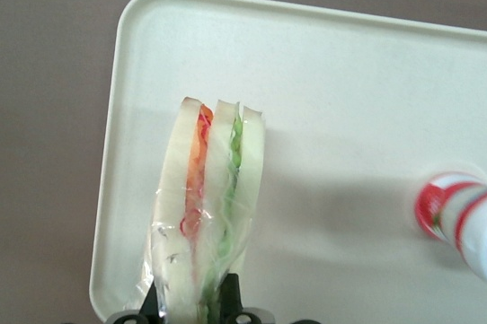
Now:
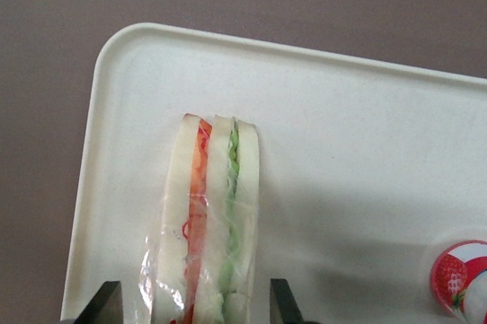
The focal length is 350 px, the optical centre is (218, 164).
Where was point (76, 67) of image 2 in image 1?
[98, 30]
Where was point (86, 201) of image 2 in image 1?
[112, 150]
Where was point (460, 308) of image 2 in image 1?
[439, 227]
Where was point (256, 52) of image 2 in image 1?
[260, 11]
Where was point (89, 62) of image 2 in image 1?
[110, 24]
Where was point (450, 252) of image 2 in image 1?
[432, 182]
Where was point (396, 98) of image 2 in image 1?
[384, 48]
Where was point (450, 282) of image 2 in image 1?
[432, 206]
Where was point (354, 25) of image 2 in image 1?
out of view
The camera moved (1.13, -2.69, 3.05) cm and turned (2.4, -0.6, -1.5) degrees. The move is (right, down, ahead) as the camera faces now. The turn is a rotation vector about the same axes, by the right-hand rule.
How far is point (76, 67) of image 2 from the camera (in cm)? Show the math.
Match in image 1: (98, 30)
Lens distortion: small
Corrected for the turn = (98, 30) rotated by (-2.4, 0.6, 1.5) degrees = (107, 44)
Parallax in x = 107 - 76 = 31 px
Pixels from centre = 107 - 218 = -111 px
Depth = (focal length · move right - pixels from centre · move ahead) / parallax = (350 · 1.13 - (-111) · 3.05) / 31 = (395.5 - (-338.55)) / 31 = 734.05 / 31 = 23.7 cm
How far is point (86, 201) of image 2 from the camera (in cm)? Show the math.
Match in image 1: (112, 150)
Lens distortion: small
Corrected for the turn = (112, 150) rotated by (-2.4, 0.6, 1.5) degrees = (116, 162)
Parallax in y = 162 - 201 = -39 px
Pixels from centre = 162 - 164 = -2 px
Depth = (focal length · move down - pixels from centre · move ahead) / parallax = (350 · (-2.69) - (-2) · 3.05) / (-39) = (-941.5 - (-6.1)) / (-39) = -935.4 / (-39) = 24.0 cm
